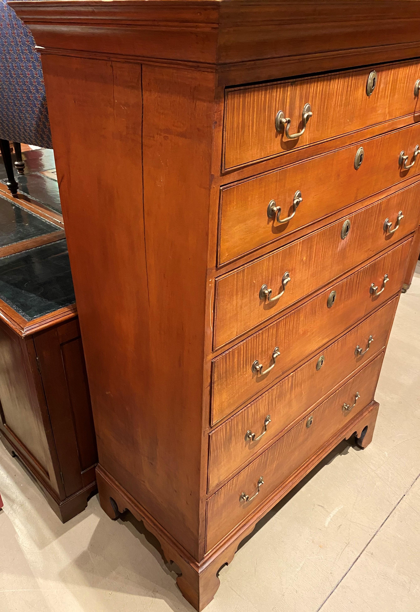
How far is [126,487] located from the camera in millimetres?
1517

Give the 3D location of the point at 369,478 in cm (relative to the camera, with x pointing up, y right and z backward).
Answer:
(-67, 62, -181)

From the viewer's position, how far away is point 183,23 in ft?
2.19

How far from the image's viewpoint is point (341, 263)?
1.24m

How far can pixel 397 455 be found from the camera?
6.26ft

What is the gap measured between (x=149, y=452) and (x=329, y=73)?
3.35ft

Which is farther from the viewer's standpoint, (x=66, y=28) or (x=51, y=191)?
(x=51, y=191)

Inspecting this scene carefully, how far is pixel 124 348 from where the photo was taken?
119 centimetres

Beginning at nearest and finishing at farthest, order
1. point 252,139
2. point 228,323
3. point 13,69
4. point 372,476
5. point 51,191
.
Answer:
point 252,139 → point 228,323 → point 13,69 → point 372,476 → point 51,191

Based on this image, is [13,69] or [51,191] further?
[51,191]

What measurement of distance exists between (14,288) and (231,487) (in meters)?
0.89

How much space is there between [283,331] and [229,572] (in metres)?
0.86

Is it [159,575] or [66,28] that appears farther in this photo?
[159,575]

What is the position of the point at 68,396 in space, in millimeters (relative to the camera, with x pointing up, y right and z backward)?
(-284, -444, -1467)

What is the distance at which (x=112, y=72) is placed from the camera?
85 cm

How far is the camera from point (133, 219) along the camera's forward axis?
0.97 m

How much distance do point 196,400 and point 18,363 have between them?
2.22ft

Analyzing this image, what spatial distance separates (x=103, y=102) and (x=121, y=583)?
1.37 meters

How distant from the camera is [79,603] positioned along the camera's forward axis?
4.56 ft

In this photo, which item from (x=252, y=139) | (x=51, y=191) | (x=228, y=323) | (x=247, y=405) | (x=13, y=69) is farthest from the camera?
(x=51, y=191)

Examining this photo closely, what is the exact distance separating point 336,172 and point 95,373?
0.86 m

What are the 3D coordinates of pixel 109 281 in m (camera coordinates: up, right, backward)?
(0.06, -0.24, -1.13)

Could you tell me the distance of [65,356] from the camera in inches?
55.3
